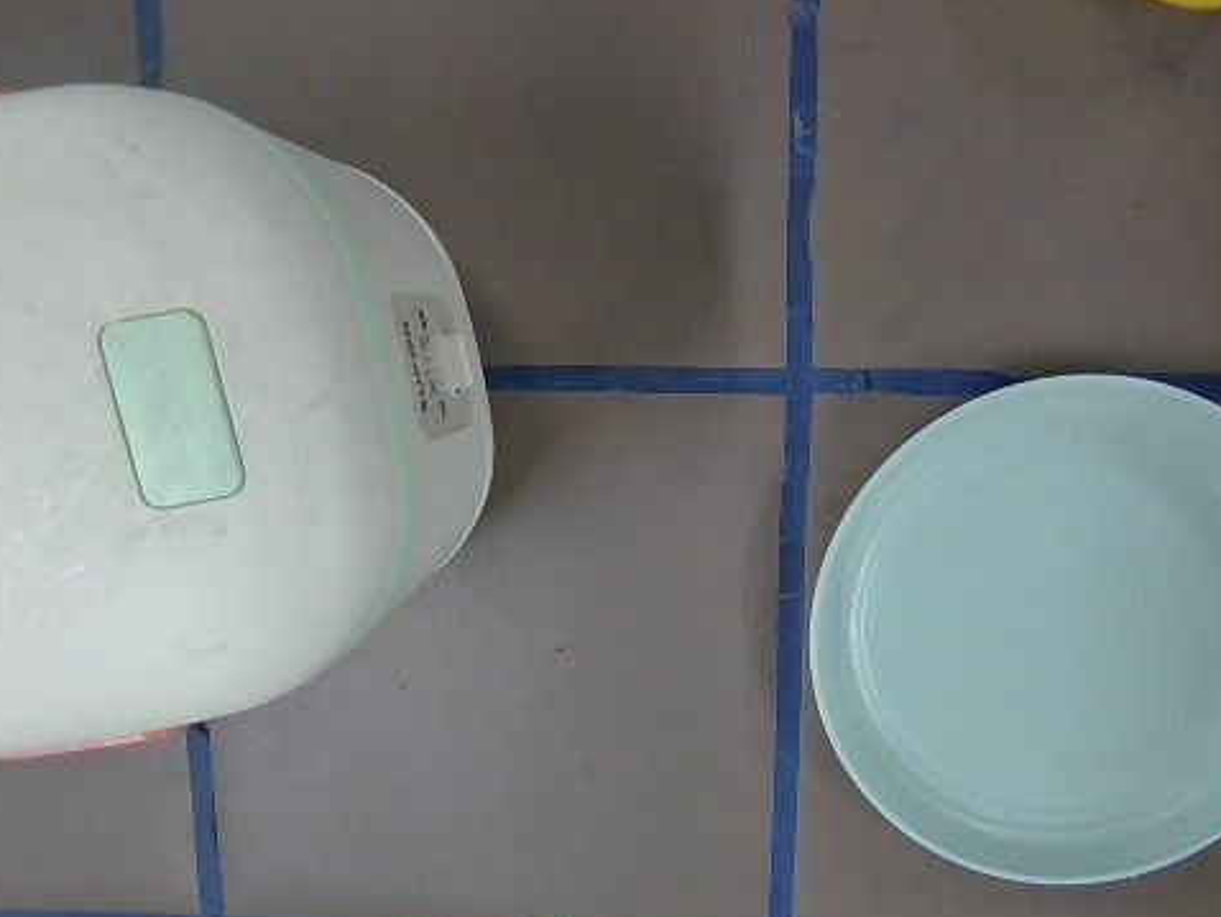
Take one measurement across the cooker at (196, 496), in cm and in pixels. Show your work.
Actual size ≈ 15.4 cm
Edge pixels: (196, 103), (196, 719)
Size in the image = 719 - 103 = 616 px
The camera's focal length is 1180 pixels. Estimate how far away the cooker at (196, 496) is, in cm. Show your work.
Depth = focal length × actual size / size in the image = 1180 × 15.4 / 616 = 29.5 cm
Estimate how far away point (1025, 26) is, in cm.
42.6
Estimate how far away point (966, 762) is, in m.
0.477
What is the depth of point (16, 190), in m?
0.273
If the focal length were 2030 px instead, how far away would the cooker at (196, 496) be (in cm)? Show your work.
Depth = focal length × actual size / size in the image = 2030 × 15.4 / 616 = 50.8 cm
